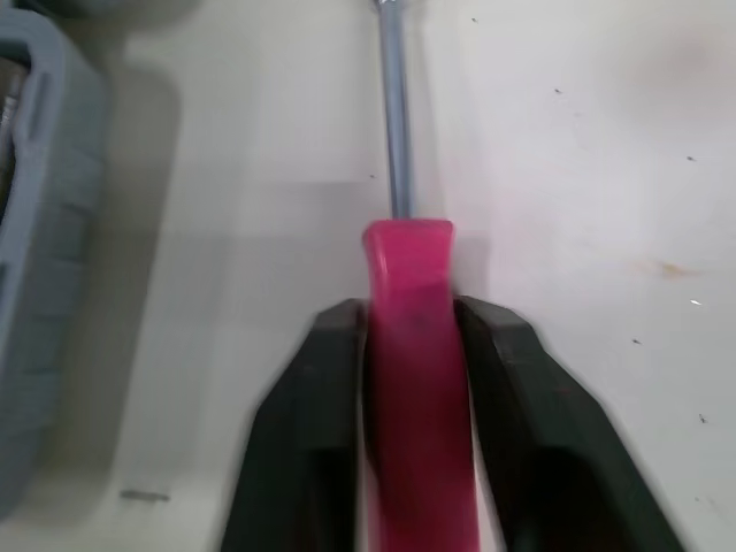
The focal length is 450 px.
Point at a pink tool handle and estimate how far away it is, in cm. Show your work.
Pixel: (420, 408)
Edge pixels: (371, 390), (465, 383)
Apparent size = √((465 − 371)² + (390 − 383)²) = 94 px
Real size ≈ 1.8 cm
Depth = focal length × real size / apparent size = 450 × 1.8 / 94 = 8.6 cm
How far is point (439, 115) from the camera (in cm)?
11.3
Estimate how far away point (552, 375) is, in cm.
6.7
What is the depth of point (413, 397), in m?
0.084
